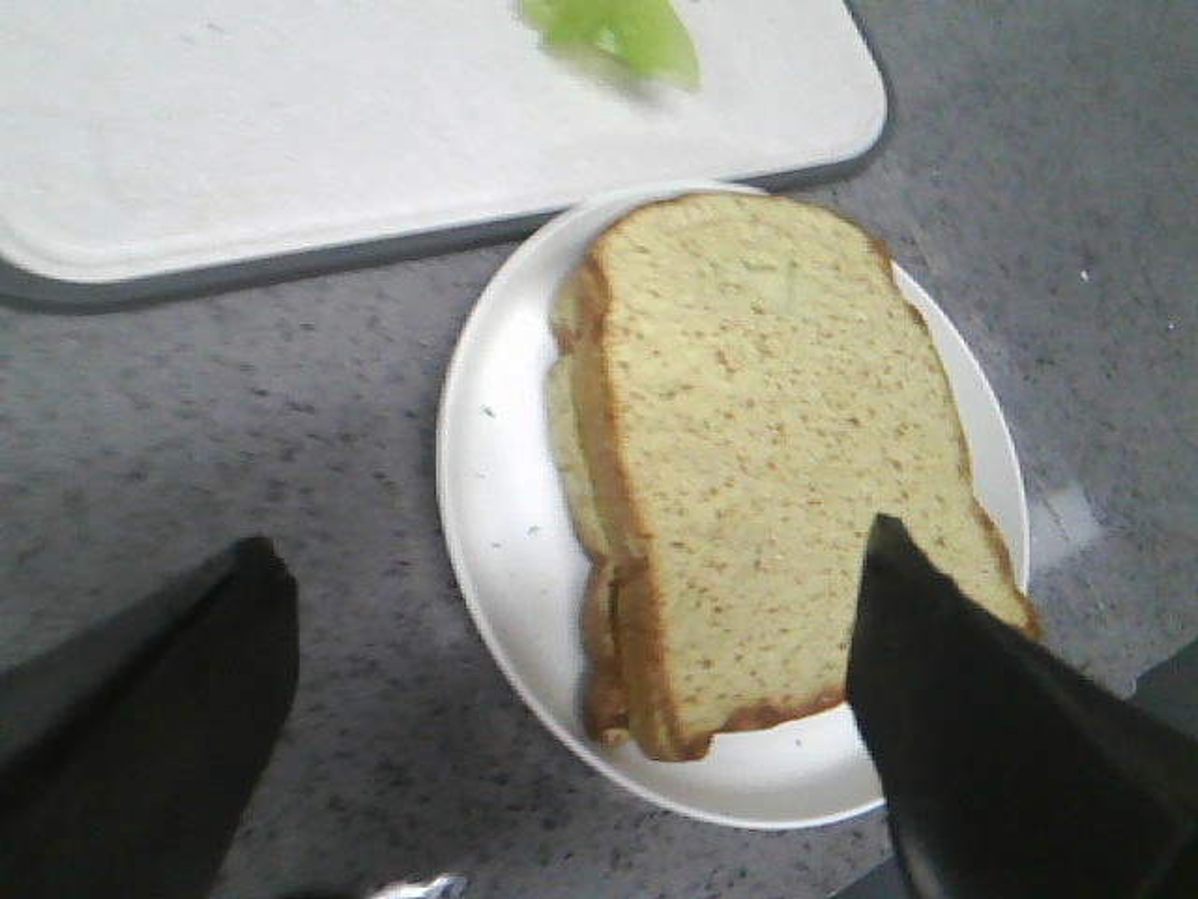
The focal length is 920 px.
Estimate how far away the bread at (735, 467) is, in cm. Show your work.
Actual span ≈ 13.6 cm
Edge pixels: (639, 208), (824, 706)
Span in the image = √((824 − 639)² + (706 − 208)²) = 531 px
Depth = focal length × actual span / span in the image = 920 × 13.6 / 531 = 23.6 cm
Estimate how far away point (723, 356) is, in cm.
23.9
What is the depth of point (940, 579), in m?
0.098
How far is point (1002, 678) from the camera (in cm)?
8.2
